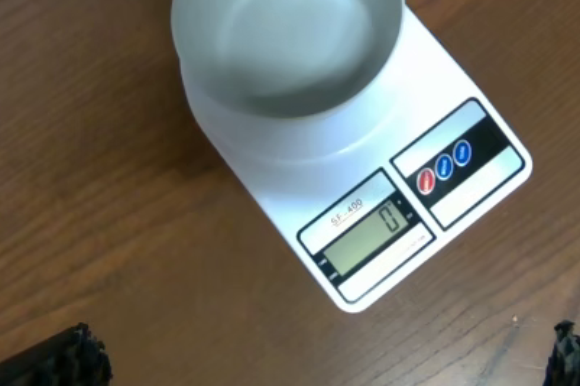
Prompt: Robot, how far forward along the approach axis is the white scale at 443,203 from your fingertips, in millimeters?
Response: That'd be 186 mm.

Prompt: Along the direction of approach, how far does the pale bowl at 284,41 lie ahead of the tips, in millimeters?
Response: 223 mm more.

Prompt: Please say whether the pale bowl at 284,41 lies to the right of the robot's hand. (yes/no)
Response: no

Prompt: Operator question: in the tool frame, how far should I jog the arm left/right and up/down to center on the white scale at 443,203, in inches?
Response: The gripper should go 2.8 in to the right and 2.3 in down.

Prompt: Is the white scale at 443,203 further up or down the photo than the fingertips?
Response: The white scale at 443,203 is further up in the photo.

